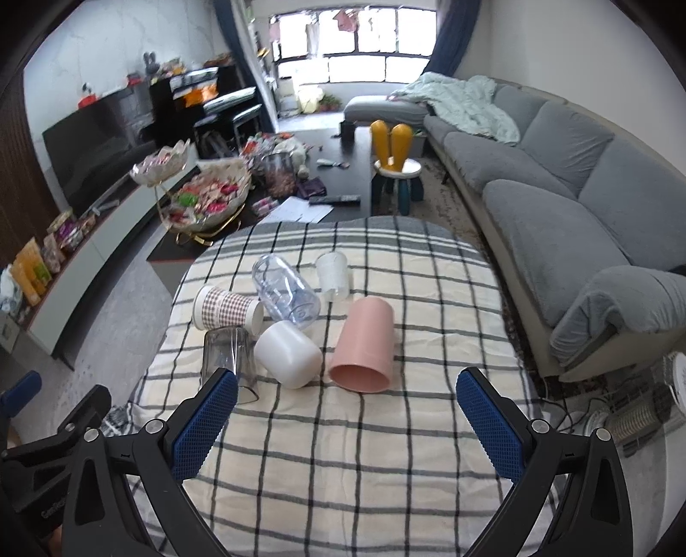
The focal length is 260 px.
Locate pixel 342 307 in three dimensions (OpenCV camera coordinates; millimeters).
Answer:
(-7, 20, 400)

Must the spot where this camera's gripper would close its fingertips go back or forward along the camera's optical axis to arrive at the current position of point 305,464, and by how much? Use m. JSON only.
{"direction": "forward", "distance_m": 0.126}

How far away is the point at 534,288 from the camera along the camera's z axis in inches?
24.82

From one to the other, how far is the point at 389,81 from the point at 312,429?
4.92 m

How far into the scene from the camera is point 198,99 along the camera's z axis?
1539 mm

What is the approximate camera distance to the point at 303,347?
0.30 meters

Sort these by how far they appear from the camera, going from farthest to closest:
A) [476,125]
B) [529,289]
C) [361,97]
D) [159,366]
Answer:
[361,97], [476,125], [529,289], [159,366]

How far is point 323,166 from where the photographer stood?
976 mm

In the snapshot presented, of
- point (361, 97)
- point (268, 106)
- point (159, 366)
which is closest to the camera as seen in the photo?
point (159, 366)

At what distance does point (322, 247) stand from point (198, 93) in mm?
2296

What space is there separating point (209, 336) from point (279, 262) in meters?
0.15

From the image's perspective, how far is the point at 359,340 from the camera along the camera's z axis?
28.8cm

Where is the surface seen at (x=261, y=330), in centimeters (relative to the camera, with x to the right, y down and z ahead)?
(-12.6, 5.3, 37.5)

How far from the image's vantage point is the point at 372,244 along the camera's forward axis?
489 mm

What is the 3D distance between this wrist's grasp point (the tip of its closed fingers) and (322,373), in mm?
216

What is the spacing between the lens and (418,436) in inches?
10.68

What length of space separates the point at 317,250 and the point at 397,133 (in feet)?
3.06

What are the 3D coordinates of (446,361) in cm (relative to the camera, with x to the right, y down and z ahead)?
(13.6, 9.1, 33.4)

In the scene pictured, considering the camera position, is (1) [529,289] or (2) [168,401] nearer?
(2) [168,401]

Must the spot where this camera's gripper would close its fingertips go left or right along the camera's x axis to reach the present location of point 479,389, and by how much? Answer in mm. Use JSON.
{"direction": "right", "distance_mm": 48}

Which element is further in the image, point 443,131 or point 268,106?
point 268,106

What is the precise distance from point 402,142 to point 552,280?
92.4 cm

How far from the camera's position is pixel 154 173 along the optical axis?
487 mm

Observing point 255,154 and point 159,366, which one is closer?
point 159,366

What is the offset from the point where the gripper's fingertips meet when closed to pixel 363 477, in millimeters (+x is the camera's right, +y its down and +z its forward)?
(17, 168, 114)

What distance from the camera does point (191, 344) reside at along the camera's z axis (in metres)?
0.36

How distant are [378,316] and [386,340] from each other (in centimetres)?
3.3
